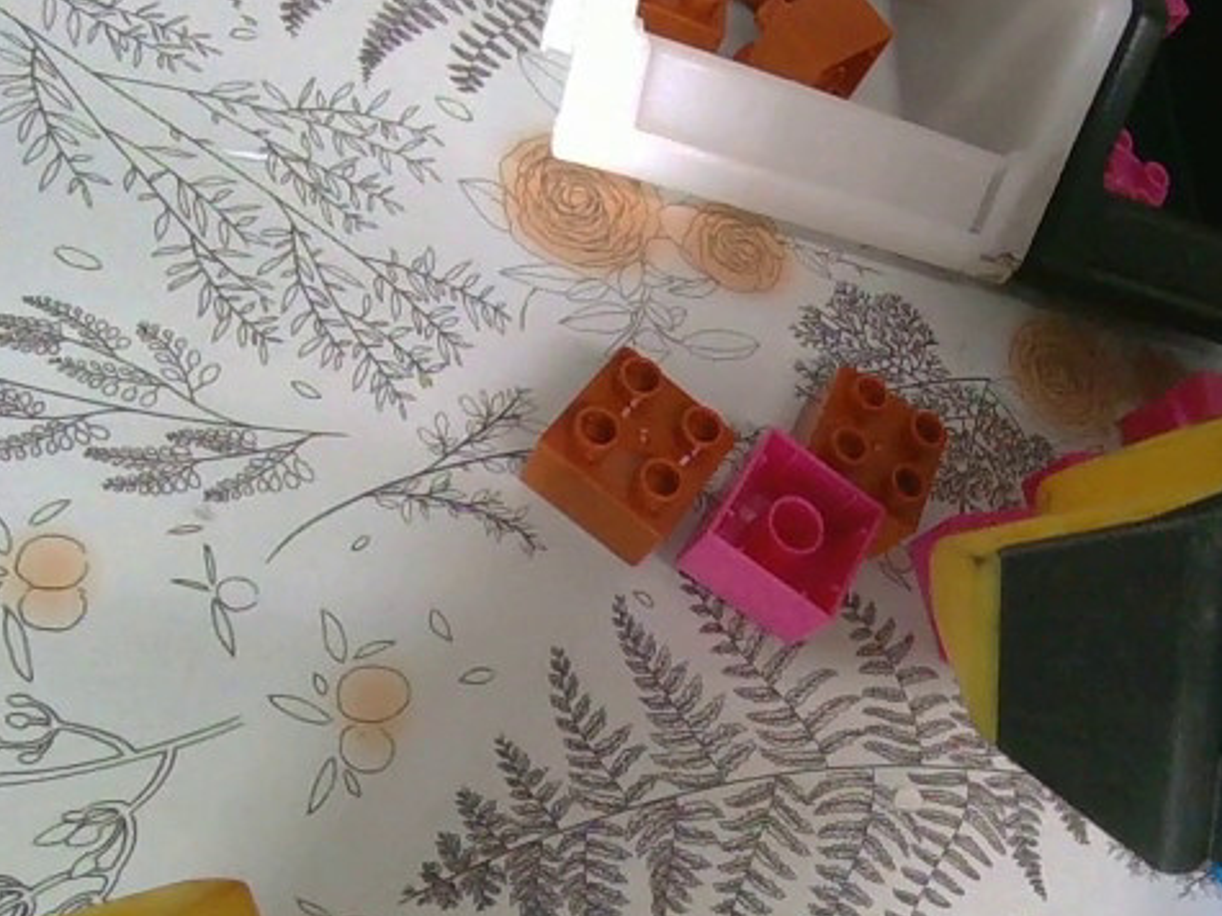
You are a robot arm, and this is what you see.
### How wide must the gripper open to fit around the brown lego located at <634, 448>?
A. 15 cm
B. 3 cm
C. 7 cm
B

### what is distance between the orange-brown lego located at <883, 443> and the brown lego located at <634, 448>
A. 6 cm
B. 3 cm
A

